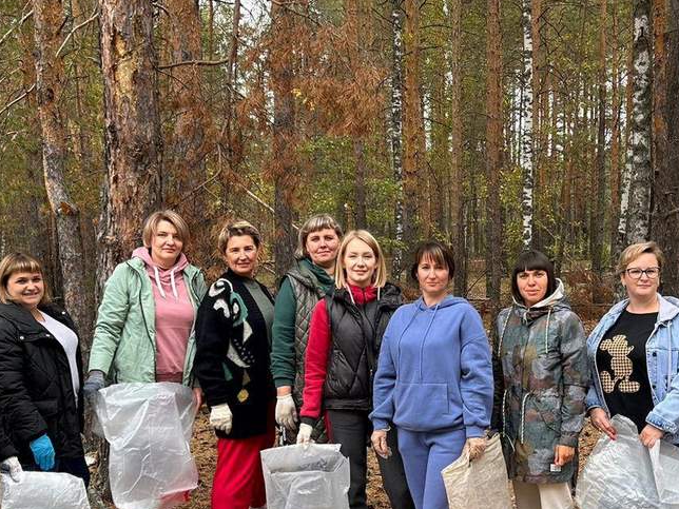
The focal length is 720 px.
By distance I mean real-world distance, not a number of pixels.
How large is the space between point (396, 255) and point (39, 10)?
28.8 ft

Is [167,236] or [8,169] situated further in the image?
[8,169]

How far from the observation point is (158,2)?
723 cm

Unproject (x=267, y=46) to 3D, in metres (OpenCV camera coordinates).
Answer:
(-0.58, -1.75, 6.51)

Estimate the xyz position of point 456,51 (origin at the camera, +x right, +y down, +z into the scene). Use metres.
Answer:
(2.43, -4.14, 14.99)

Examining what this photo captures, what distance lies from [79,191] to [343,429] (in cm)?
824

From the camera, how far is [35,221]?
13964 millimetres

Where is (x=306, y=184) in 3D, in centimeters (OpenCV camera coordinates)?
(-33, -74, 814)

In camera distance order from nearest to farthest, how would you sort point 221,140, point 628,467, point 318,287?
1. point 628,467
2. point 318,287
3. point 221,140

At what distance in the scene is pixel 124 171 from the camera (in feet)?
16.3

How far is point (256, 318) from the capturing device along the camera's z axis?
3.95 m

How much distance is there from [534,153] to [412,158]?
7.10ft

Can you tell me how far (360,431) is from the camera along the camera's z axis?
370cm

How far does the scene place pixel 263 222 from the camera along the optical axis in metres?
10.3

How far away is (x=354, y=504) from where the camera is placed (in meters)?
3.69

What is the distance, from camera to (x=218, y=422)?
386cm

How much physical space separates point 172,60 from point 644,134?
15.2ft

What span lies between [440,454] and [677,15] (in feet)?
17.7

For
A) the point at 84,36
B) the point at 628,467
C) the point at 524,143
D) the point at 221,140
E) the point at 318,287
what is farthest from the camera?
the point at 524,143

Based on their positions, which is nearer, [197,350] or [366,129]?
[197,350]

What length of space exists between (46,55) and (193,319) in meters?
3.32

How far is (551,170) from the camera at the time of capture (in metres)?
16.8
